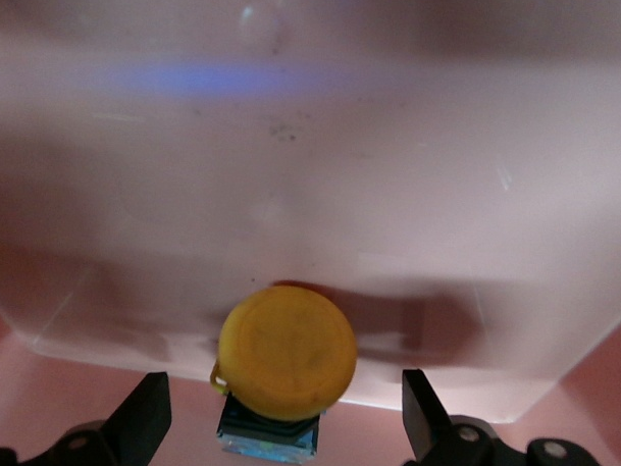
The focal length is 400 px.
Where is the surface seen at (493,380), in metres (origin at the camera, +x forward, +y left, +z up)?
(0.150, -0.070, -0.057)

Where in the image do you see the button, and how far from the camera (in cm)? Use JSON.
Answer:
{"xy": [287, 369], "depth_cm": 10.6}

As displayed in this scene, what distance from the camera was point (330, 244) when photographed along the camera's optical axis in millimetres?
113

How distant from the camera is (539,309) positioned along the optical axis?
0.120 m

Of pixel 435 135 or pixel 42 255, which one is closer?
pixel 435 135

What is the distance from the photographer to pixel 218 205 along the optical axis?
10.9 cm

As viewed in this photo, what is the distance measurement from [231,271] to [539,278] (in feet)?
0.303

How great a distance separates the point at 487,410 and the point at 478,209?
4.34 inches

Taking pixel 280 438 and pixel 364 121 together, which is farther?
pixel 280 438

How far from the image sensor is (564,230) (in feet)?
0.326

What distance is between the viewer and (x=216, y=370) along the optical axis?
0.410 ft

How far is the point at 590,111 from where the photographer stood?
7.9 centimetres

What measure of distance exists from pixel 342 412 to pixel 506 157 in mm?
142

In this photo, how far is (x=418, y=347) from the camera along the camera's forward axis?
0.466ft

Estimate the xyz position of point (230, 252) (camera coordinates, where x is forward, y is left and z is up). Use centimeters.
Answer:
(12.1, 2.4, -0.6)

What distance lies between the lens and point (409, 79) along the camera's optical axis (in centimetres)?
8.0

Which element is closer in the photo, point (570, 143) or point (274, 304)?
point (570, 143)

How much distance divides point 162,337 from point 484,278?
125 millimetres
